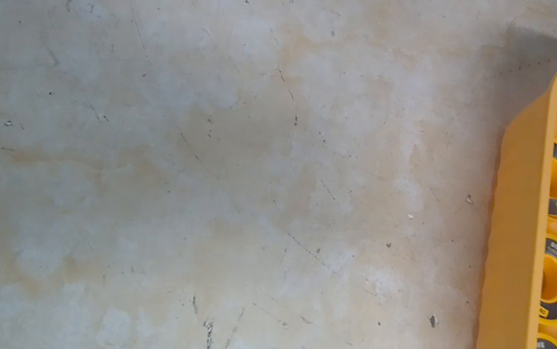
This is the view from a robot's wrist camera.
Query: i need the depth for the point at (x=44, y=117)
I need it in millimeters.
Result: 242 millimeters
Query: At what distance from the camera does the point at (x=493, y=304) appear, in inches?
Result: 8.1 inches
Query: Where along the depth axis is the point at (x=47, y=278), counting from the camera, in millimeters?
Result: 222 millimeters
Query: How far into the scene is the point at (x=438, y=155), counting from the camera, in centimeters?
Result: 25.6 centimeters
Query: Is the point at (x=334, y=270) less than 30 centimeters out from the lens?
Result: yes
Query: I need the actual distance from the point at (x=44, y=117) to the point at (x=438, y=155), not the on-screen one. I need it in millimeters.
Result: 227 millimeters
